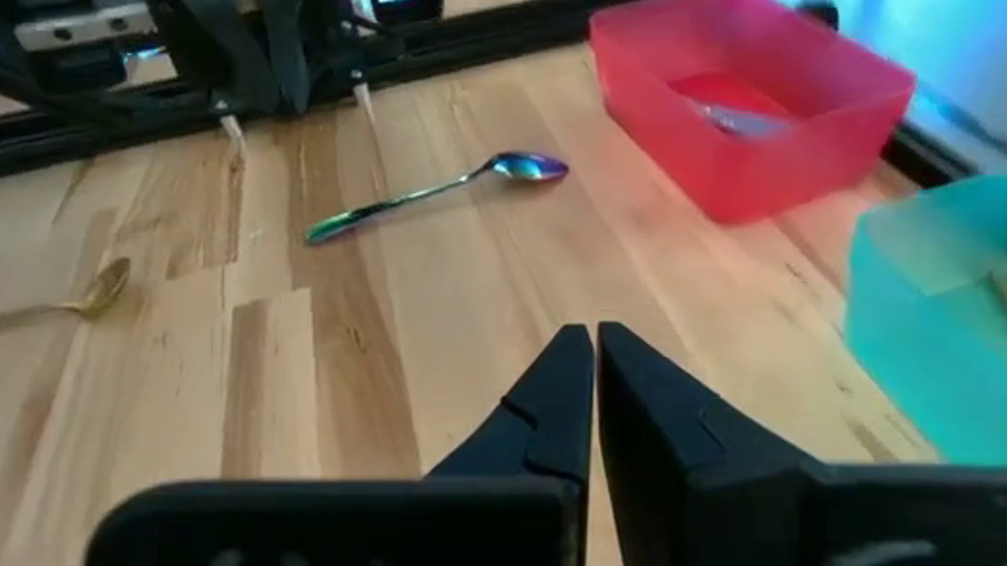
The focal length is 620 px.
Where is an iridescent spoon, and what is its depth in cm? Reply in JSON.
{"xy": [519, 166], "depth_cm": 40.1}
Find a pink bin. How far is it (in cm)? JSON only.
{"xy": [705, 44], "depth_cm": 47.7}
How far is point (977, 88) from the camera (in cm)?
198.9
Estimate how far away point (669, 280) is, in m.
0.34
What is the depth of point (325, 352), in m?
0.32
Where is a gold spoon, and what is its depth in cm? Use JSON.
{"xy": [107, 287], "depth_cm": 36.8}
